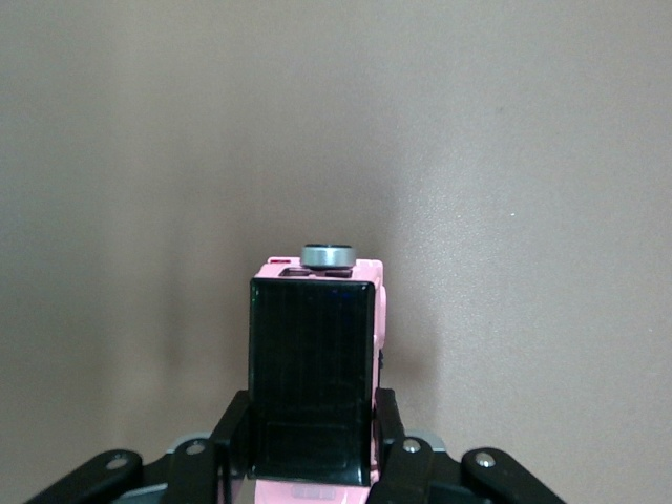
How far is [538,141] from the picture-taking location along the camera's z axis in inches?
6.84

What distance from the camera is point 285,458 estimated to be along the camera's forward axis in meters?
0.137

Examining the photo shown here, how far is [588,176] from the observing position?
0.173 m

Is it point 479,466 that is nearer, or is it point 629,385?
point 479,466

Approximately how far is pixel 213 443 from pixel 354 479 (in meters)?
0.049

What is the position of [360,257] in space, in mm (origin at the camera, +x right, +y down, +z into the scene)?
(9, 1, 181)

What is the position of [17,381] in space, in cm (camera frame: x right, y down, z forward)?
(-15.5, 6.0, 19.4)

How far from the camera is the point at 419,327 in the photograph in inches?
7.08

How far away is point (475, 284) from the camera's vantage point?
17.7 cm

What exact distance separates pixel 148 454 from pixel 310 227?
13.2 cm

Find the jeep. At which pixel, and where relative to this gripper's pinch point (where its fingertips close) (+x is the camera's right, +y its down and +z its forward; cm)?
(312, 357), offset (0.1, -2.9, -2.9)

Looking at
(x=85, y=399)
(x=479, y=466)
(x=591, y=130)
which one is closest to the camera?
(x=479, y=466)

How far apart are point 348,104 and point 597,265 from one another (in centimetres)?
12.9

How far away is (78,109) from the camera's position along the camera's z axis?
18.9cm

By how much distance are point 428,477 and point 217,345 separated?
0.117 meters

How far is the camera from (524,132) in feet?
0.571

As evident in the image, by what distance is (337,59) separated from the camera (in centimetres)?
17.9
